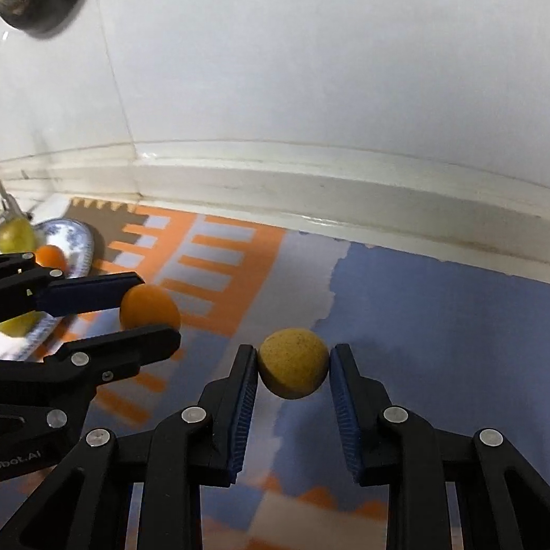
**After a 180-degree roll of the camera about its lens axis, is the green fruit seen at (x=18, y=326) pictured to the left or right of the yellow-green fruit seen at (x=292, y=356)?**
Right.

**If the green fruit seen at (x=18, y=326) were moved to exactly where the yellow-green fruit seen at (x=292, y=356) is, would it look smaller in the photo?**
No.

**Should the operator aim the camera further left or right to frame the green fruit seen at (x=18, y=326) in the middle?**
Left.

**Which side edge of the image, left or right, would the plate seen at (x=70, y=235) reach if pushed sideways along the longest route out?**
Right.

